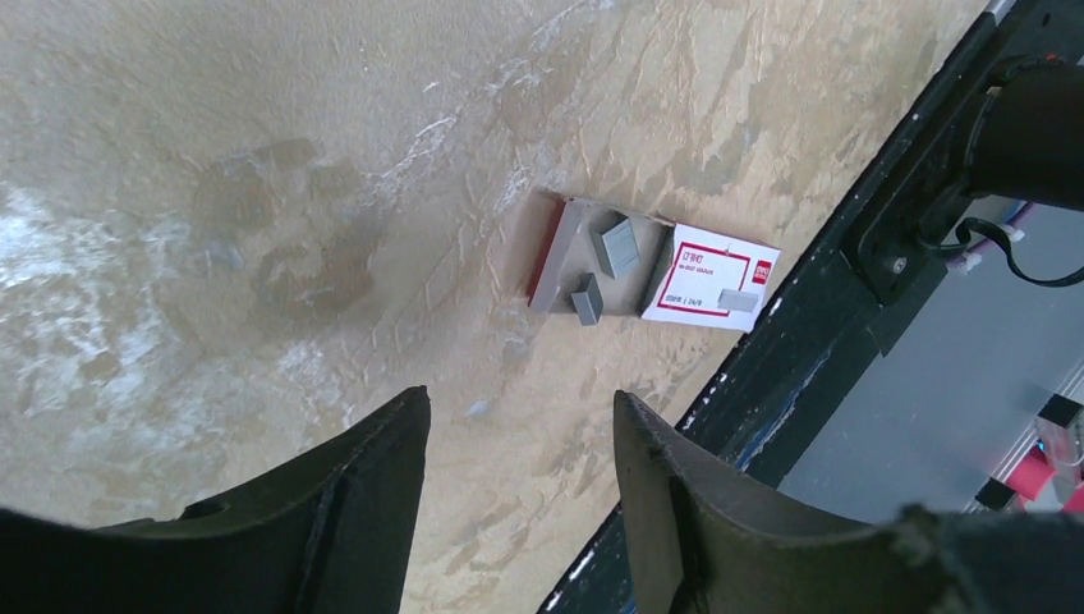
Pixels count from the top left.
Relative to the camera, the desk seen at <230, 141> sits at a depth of 13.0 cm.
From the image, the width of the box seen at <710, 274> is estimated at 3.8 cm.
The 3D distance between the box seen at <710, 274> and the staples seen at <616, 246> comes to 4.8 cm.
